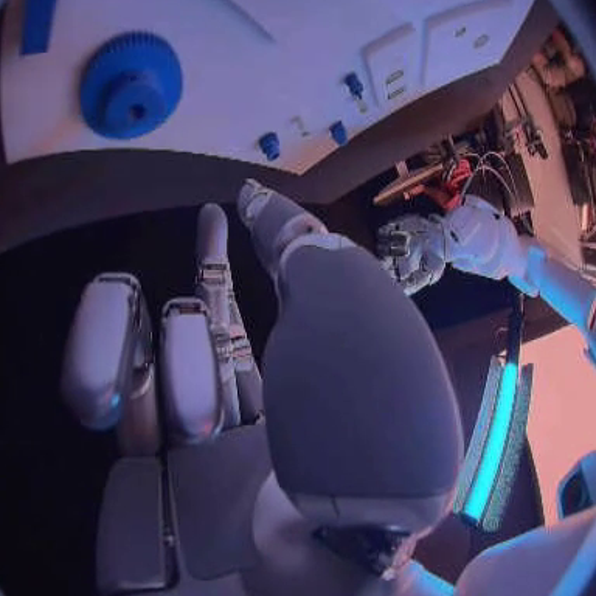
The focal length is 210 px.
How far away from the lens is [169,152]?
15.7cm

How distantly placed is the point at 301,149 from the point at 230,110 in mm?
158

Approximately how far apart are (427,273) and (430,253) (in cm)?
2.9

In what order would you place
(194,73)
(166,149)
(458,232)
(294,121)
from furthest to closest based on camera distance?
1. (458,232)
2. (294,121)
3. (166,149)
4. (194,73)

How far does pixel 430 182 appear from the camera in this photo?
1360 mm

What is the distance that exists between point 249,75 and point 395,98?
0.214 meters

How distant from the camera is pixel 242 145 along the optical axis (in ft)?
0.681

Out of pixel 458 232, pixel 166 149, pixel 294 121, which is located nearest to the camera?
pixel 166 149

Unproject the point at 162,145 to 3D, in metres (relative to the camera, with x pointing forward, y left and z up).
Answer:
(0.141, 0.116, 0.110)

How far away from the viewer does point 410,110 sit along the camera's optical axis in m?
0.285

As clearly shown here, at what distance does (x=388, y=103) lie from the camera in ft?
0.757

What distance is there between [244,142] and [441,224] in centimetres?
33.9

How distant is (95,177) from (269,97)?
0.167m

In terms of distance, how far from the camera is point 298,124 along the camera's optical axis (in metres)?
0.220

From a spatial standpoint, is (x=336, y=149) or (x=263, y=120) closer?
(x=263, y=120)

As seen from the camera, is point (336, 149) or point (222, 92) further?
point (336, 149)

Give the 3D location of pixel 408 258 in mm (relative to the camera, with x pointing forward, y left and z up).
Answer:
(350, -200, 56)

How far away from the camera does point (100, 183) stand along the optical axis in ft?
0.414

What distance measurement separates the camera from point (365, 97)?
20.8 cm

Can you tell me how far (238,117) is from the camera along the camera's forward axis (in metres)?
0.162

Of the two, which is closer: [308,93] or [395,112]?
[308,93]

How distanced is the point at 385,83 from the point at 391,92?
0.098ft

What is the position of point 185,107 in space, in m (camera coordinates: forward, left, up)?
(0.119, 0.081, 0.117)
